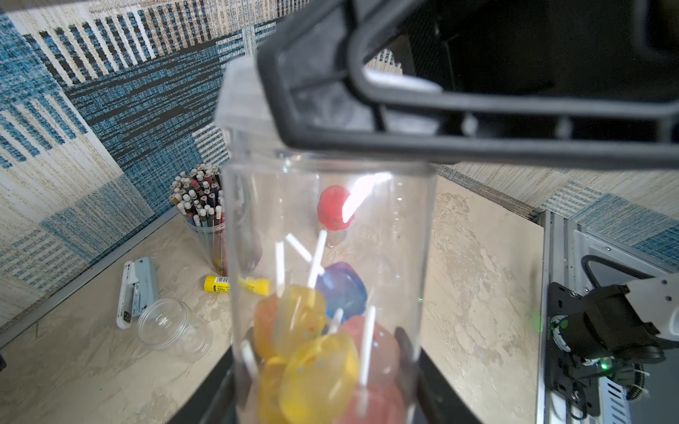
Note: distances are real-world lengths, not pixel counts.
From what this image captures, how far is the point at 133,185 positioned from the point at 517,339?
74.0 cm

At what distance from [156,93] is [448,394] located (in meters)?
0.536

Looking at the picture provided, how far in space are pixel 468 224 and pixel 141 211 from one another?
708 mm

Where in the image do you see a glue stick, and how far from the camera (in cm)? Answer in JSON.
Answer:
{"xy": [216, 284], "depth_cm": 40.0}

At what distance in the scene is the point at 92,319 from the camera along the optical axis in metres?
0.372

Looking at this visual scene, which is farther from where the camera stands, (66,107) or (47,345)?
(47,345)

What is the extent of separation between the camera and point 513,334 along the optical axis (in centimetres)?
41.6

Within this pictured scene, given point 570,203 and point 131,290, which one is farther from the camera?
point 570,203

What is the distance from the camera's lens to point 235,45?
0.498 meters

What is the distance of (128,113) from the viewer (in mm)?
392

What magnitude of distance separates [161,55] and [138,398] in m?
0.486

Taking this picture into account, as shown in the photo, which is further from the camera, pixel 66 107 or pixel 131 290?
pixel 131 290

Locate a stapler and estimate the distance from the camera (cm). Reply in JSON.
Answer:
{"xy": [137, 289], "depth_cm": 37.8}

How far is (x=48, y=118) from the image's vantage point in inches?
12.39

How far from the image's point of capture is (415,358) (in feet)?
0.242

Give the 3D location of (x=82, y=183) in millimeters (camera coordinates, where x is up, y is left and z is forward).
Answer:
(32, 390, 377)

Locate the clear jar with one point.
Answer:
(404,239)

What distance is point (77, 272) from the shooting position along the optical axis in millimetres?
417

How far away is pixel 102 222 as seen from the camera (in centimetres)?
42.2

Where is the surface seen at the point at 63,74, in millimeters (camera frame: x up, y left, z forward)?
(161, 347, 310)

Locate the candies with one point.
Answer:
[316, 370]
